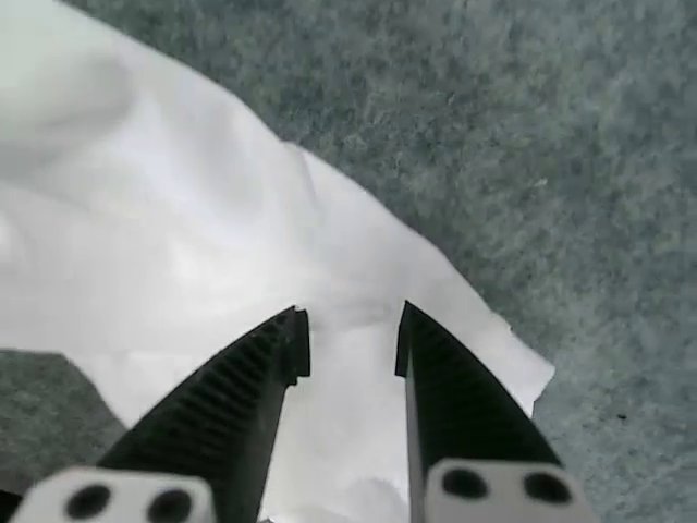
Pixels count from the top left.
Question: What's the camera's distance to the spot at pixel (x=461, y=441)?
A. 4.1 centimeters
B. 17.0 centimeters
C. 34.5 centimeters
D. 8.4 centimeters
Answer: D

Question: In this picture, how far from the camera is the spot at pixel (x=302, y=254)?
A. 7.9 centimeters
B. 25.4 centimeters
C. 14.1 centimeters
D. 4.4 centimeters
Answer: C

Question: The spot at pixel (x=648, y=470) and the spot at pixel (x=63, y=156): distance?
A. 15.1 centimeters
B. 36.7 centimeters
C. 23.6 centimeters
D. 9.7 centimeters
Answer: C

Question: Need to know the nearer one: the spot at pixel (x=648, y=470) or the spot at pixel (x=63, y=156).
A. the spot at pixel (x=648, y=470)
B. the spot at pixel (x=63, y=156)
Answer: B

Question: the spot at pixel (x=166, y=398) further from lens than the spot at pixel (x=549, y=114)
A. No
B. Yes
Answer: A

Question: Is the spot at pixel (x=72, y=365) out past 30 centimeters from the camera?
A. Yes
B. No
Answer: B

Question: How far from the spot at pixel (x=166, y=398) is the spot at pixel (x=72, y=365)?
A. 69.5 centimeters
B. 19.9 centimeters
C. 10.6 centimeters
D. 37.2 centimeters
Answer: C

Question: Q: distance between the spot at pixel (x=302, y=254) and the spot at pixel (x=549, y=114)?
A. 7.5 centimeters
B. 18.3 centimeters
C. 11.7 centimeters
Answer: A

